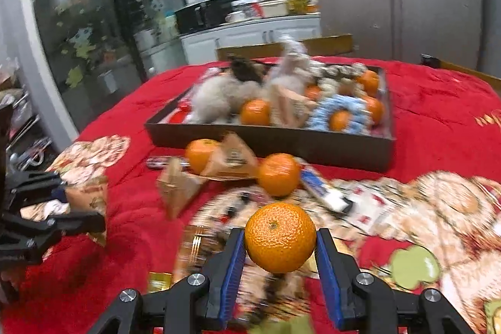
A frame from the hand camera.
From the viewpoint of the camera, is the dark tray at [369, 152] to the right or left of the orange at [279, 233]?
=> right
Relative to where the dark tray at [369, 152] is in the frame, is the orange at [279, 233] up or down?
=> down
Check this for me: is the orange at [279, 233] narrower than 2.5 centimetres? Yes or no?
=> no
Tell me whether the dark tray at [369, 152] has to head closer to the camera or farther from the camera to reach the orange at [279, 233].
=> closer
